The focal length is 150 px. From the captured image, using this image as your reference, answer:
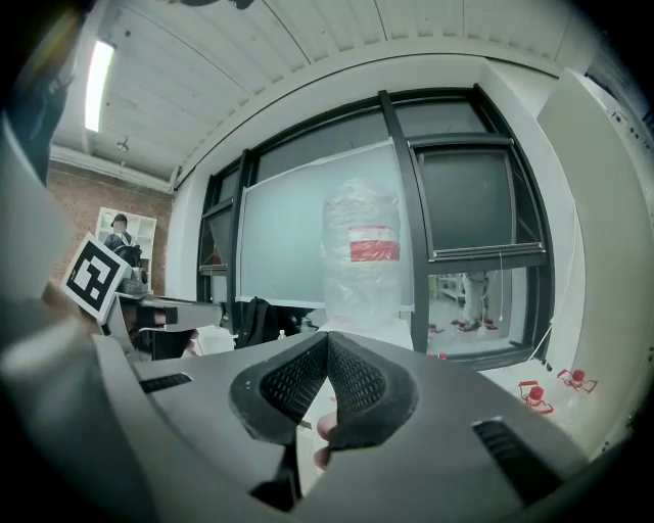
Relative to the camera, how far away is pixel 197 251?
1.841m

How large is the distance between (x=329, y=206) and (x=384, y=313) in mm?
351

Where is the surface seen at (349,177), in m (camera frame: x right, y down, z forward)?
(0.165, -0.601, 1.096)

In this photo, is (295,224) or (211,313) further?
(295,224)

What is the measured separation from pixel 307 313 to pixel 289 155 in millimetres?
1591

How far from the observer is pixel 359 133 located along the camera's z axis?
3.810 ft

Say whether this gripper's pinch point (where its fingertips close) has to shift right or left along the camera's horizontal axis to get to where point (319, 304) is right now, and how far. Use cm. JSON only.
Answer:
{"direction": "left", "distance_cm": 6.0}

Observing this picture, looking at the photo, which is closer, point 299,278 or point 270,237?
point 299,278

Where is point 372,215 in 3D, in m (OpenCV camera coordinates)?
(0.119, -0.110, 0.400)

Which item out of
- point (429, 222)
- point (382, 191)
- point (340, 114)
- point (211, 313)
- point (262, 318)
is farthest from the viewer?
point (340, 114)

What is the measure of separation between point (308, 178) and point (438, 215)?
105.7 centimetres

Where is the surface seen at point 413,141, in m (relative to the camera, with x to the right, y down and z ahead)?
(0.581, -0.783, 0.830)

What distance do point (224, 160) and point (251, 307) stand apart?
2.126m

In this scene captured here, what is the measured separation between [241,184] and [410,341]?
2057 millimetres

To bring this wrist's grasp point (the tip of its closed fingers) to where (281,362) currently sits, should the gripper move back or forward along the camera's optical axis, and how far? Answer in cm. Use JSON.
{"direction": "back", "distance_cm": 4.7}

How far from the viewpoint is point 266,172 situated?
5.232ft

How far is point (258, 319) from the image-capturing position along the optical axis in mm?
1098

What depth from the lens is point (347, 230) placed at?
1.388ft

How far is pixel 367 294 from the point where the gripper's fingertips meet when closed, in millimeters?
302

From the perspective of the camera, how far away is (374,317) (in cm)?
38.2

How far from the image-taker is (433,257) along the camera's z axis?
77.3 centimetres

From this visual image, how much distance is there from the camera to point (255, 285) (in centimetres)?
140.0

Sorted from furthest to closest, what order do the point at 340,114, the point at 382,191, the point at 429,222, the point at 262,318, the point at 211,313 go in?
the point at 340,114 > the point at 262,318 > the point at 429,222 > the point at 382,191 > the point at 211,313

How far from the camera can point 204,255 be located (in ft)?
6.148

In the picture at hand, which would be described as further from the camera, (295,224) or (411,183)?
(295,224)

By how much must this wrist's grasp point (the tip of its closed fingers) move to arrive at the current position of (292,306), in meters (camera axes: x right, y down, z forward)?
(-0.286, 0.368, 1.106)

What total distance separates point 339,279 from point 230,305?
1483 mm
